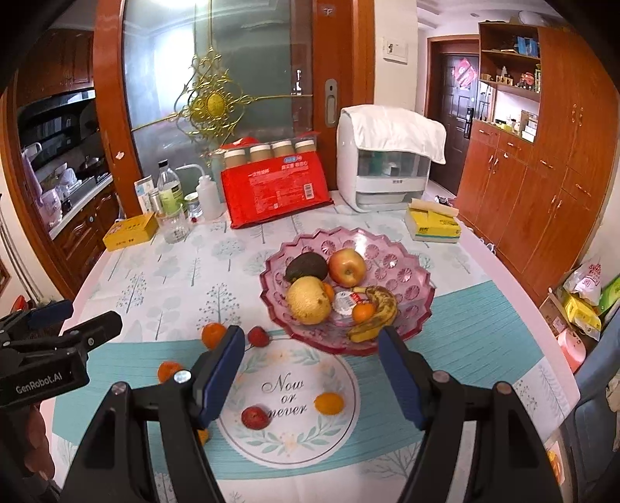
Give your best guess for how wide the red-yellow apple is. Answer in centimeters.
Answer: Roughly 6.7 cm.
how far away is the dark avocado from the camera in this shot
Answer in centimeters.
Answer: Roughly 38.1 cm.
How far from the camera would you say the red-yellow apple is (centimeters)?
Answer: Roughly 39.4 cm.
